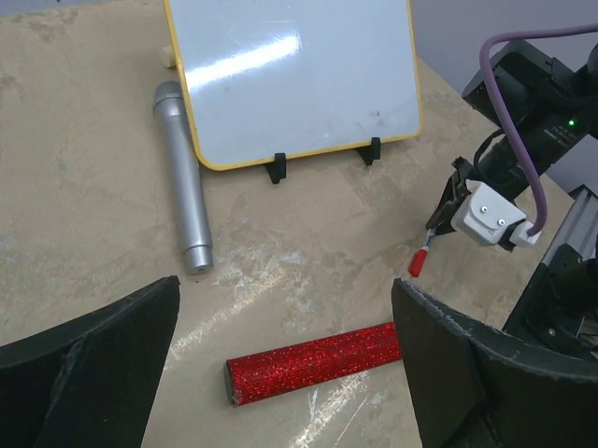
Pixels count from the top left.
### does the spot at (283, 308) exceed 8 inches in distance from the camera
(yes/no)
yes

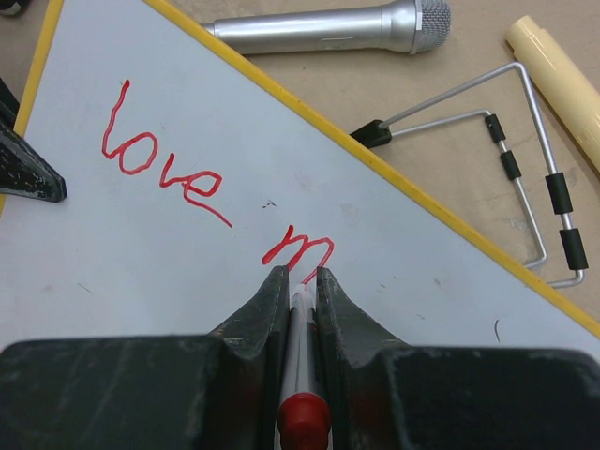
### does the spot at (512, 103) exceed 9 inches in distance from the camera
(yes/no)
yes

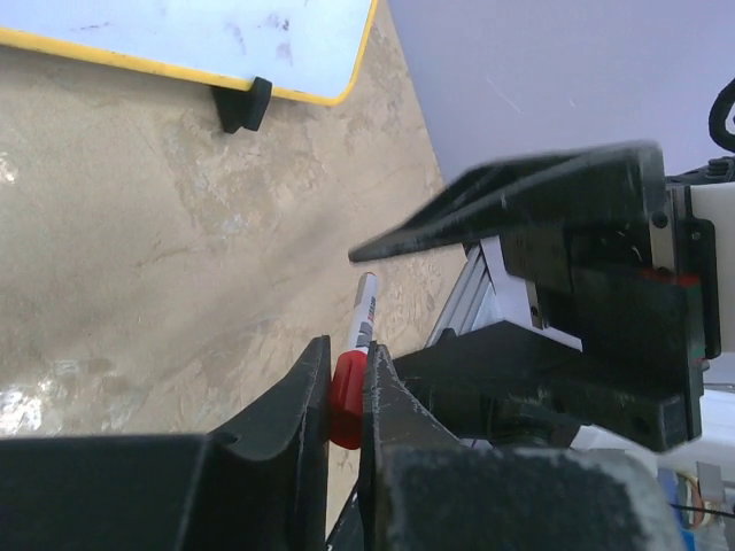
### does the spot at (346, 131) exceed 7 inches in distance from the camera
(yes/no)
yes

